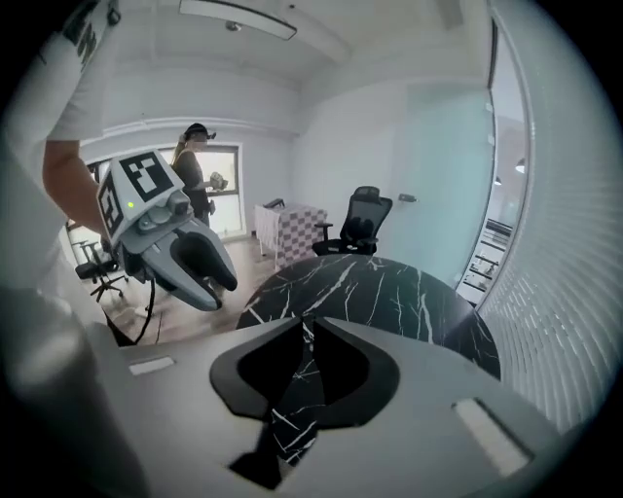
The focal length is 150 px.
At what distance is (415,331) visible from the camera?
12.28 inches

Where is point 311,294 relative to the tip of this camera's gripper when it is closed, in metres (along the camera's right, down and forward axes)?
(0.008, 0.107, 0.357)

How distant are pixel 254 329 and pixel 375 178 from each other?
2.00 metres

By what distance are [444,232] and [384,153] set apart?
1.14 meters

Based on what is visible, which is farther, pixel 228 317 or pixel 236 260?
pixel 236 260

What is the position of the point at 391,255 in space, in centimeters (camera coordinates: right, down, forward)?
(102.1, 12.7, 172.6)

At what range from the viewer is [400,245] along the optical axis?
1.62 metres

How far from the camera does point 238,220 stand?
2.87m

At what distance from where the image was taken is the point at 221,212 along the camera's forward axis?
2.63m

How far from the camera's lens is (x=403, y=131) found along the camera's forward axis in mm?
1236

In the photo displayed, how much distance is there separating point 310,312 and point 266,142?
121.76 inches

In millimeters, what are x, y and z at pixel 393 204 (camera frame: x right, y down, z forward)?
(977, -485, 1576)

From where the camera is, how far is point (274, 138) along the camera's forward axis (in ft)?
8.06

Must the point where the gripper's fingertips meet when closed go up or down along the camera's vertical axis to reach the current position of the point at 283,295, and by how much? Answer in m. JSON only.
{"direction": "down", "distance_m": 0.108}

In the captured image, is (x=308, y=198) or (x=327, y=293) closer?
(x=327, y=293)

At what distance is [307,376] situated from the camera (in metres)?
0.23

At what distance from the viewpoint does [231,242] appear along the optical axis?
8.984 feet

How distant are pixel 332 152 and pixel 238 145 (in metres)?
1.70

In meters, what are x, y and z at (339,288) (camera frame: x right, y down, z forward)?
(0.096, 0.150, 0.494)

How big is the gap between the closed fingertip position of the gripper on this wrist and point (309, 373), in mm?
241

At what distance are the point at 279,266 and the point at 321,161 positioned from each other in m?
1.81

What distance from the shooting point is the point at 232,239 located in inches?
109.09

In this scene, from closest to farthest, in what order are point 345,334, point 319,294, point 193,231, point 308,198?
point 345,334, point 193,231, point 319,294, point 308,198

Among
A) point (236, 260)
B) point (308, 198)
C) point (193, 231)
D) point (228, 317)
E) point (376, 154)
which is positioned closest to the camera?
point (193, 231)

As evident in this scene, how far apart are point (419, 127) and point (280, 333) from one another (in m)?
2.04

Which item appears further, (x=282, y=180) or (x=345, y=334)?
(x=282, y=180)

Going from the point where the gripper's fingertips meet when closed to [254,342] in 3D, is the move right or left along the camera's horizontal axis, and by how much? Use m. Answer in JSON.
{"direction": "left", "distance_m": 0.025}
